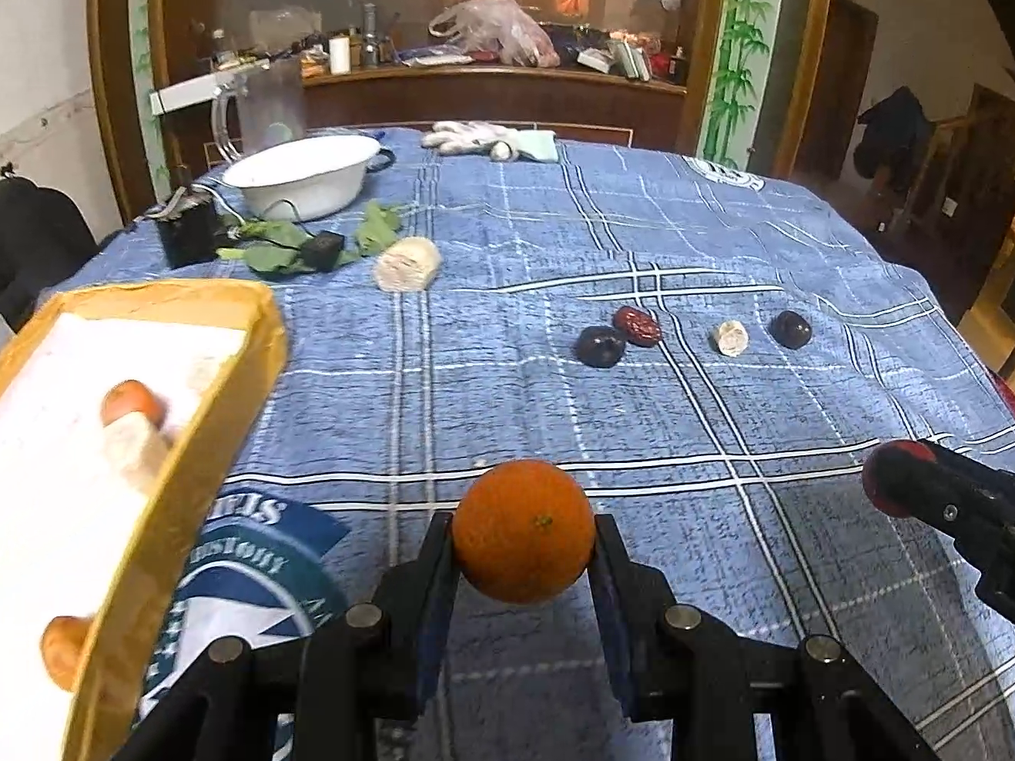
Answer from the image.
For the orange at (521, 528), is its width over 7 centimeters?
No
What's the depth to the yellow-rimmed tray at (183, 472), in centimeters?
Roughly 14.7 centimeters
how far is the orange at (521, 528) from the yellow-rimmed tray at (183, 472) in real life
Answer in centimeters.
Roughly 13.8 centimeters
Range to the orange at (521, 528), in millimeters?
Roughly 99 millimeters
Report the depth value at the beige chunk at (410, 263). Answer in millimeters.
Roughly 278 millimeters
